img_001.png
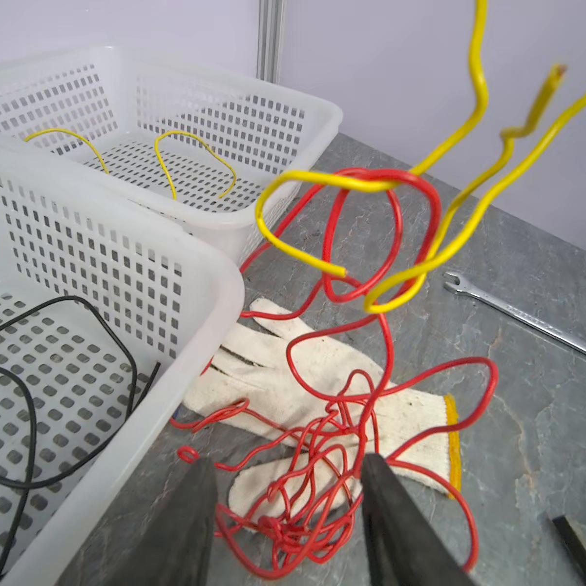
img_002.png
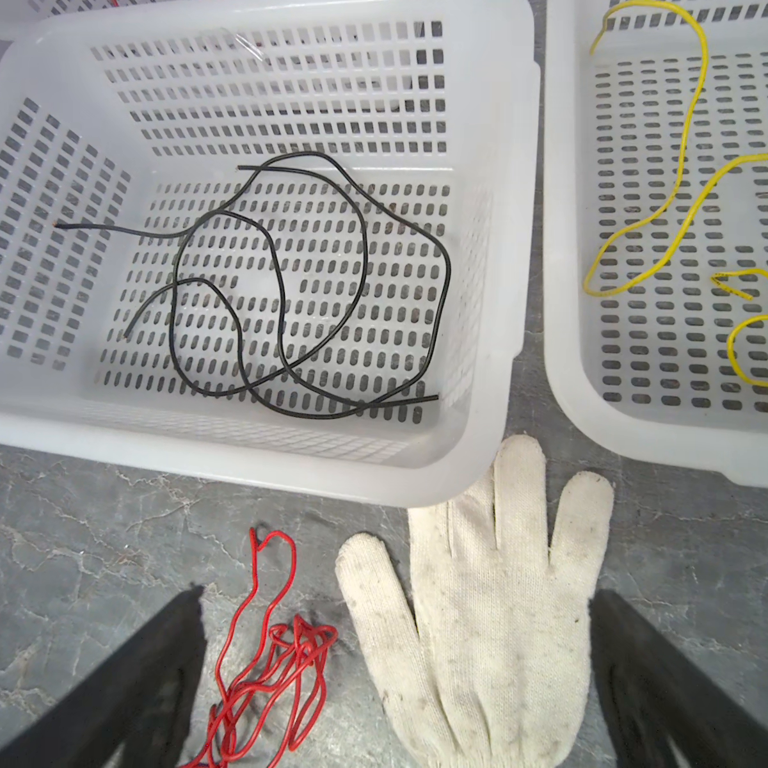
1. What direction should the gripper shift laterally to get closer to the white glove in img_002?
right
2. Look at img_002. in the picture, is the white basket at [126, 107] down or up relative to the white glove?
up
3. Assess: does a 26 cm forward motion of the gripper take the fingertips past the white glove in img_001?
yep
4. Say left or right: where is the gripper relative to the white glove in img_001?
right
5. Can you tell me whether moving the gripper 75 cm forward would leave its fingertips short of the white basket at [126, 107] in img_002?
nope
